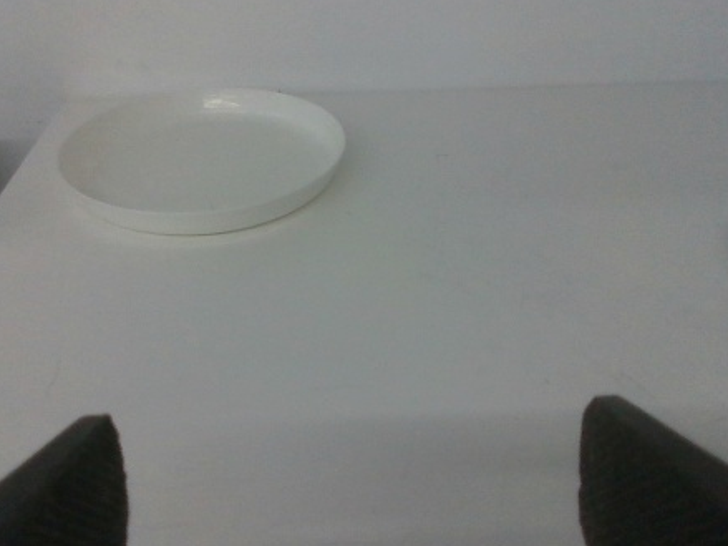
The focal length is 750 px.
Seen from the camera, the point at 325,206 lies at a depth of 0.466 meters.
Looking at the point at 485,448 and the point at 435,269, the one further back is the point at 435,269.
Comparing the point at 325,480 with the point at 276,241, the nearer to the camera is the point at 325,480.
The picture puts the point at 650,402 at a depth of 0.319 meters.
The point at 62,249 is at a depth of 0.429 meters.
